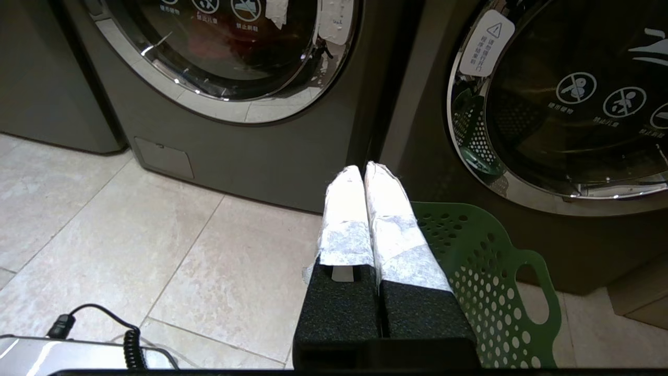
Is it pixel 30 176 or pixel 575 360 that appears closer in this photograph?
pixel 575 360

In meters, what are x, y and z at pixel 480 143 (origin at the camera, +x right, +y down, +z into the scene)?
(0.276, -0.082, 0.617)

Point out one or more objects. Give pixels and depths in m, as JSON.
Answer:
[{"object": "clothes", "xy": [213, 44], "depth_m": 0.659}]

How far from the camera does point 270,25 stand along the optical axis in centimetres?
60.5

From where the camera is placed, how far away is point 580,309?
84.5 cm

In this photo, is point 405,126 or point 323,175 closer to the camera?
point 405,126

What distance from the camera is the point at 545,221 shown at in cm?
70.5

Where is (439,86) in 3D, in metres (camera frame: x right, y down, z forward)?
(0.187, -0.174, 0.577)

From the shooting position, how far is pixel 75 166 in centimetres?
101.3

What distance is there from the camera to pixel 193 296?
2.622 feet

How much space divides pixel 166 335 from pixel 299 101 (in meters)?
0.588

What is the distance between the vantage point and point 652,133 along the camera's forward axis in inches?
20.66

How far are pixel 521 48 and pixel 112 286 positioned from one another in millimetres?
967

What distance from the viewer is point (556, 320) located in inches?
19.14

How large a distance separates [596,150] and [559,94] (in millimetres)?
137

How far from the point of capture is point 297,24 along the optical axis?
0.590 m

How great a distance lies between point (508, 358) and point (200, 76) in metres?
0.804
